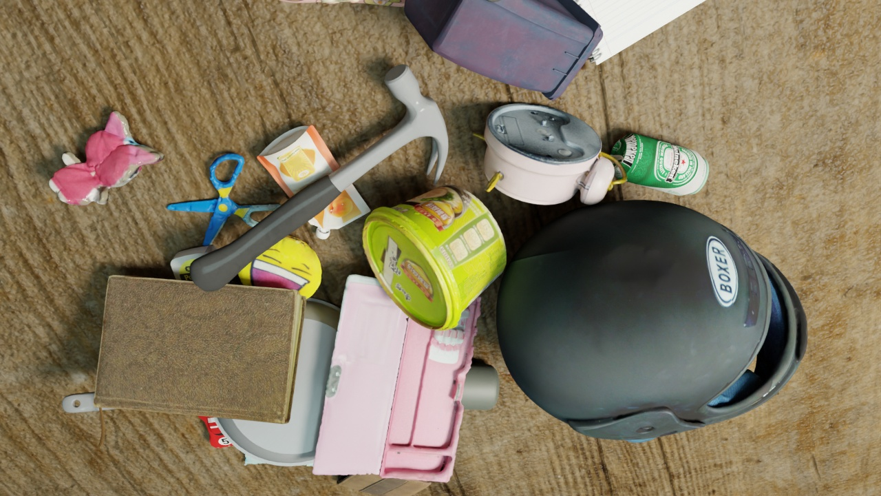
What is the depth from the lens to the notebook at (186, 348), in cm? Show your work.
Edge pixels: (100, 340), (298, 358)
Real size across the line of sight: about 21.7 cm
Apparent size = sqrt((298 - 100)^2 + (358 - 340)^2) = 199 px
Focal length: about 630 px
Depth = focal length * real size / apparent size = 630 * 21.7 / 199 = 68.7 cm
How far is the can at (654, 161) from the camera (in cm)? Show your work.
Edge pixels: (610, 151), (707, 178)
Real size across the line of sight: about 11.1 cm
Apparent size = sqrt((707 - 610)^2 + (178 - 151)^2) = 101 px
Depth = focal length * real size / apparent size = 630 * 11.1 / 101 = 69.2 cm
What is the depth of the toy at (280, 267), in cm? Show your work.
Edge pixels: (239, 271), (318, 288)
Real size across the line of sight: about 9.1 cm
Apparent size = sqrt((318 - 239)^2 + (288 - 271)^2) = 81 px
Depth = focal length * real size / apparent size = 630 * 9.1 / 81 = 70.8 cm
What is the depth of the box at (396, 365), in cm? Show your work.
Edge pixels: (375, 279), (341, 475)
Real size across the line of sight: about 23.6 cm
Apparent size = sqrt((375 - 341)^2 + (475 - 279)^2) = 199 px
Depth = focal length * real size / apparent size = 630 * 23.6 / 199 = 74.7 cm
